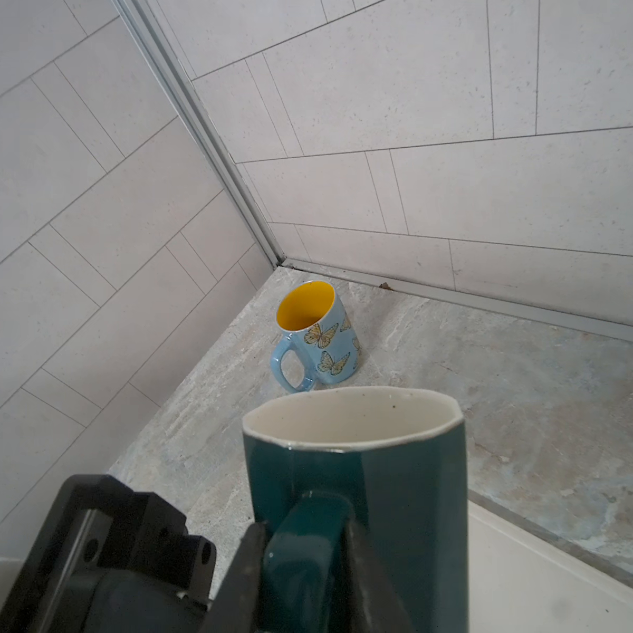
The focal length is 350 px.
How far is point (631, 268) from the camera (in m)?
0.364
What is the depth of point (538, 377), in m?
0.393
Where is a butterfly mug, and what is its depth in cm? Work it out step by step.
Location: (321, 339)
Edges: (272, 354), (349, 320)
Span in the image = √((349 - 272)² + (354 - 320)²) = 84 px
True span ≈ 10.5 cm
Distance = focal length × true span / span in the image = 350 × 10.5 / 84 = 43.8 cm
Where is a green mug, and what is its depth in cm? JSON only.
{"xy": [360, 453], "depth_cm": 10.2}
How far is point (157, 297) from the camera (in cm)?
65.8
